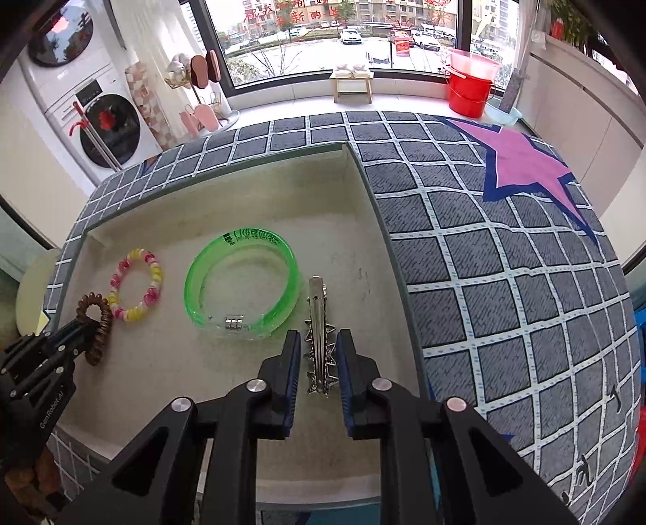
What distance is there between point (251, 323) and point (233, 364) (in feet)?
0.099

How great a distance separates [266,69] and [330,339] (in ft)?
6.552

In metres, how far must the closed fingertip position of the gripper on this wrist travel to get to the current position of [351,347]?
0.035

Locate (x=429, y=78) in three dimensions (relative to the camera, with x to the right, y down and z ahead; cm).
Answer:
(80.7, -139.9, 120.7)

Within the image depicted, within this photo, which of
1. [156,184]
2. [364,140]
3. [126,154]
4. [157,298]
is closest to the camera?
[157,298]

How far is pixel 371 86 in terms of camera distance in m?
1.352

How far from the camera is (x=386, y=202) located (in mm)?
176

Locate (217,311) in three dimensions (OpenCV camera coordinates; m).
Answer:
(-0.063, 0.023, 0.149)

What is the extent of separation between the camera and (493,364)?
0.111 meters

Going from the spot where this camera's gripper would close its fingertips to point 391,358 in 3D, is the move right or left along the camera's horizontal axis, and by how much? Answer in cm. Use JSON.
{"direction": "right", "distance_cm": 3.9}

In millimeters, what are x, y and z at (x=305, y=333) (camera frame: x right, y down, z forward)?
(-6, 32, 136)

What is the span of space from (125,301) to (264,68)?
194.1cm

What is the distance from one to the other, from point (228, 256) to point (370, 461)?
0.509 feet

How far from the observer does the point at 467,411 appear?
0.056m

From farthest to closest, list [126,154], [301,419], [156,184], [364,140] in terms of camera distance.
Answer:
[126,154] → [156,184] → [364,140] → [301,419]

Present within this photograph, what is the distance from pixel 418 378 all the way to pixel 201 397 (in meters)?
0.120

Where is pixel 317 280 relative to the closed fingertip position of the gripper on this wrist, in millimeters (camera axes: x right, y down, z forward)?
(-1, -34, 16)

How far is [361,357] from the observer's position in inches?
3.62

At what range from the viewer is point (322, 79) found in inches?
53.11

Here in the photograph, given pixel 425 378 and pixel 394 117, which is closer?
pixel 425 378

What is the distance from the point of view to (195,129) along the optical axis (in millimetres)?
1351

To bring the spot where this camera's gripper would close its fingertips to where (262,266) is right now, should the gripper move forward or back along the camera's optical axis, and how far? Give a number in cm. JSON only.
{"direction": "forward", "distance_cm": 3.1}

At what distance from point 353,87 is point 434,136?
154.7 centimetres

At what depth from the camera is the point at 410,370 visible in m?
0.101

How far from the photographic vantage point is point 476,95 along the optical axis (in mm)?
1013

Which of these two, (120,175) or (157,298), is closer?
(157,298)

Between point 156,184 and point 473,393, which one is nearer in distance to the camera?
point 473,393
